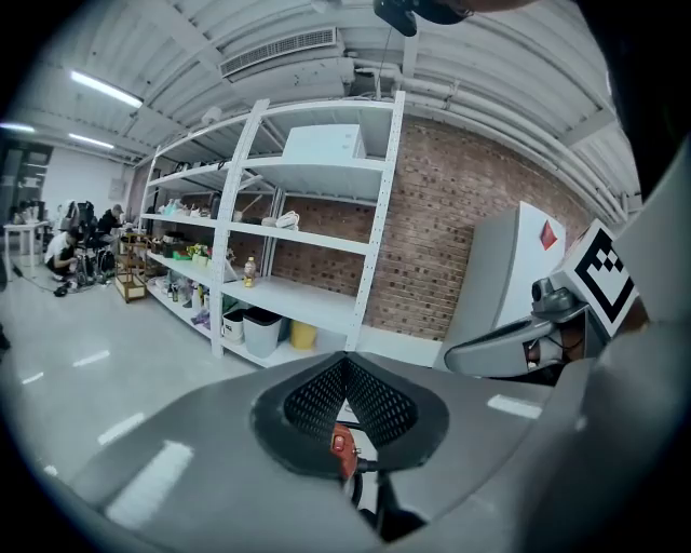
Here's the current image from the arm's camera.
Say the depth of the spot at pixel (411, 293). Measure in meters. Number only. 1.38
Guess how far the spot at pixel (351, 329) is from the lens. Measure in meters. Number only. 0.80
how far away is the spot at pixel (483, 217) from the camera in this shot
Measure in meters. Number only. 1.20
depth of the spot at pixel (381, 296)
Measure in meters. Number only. 1.42
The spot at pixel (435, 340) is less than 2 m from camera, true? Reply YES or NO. YES
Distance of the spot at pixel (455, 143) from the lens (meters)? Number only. 1.16
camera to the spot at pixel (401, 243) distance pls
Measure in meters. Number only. 1.35
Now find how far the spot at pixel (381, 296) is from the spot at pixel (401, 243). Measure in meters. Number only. 0.50
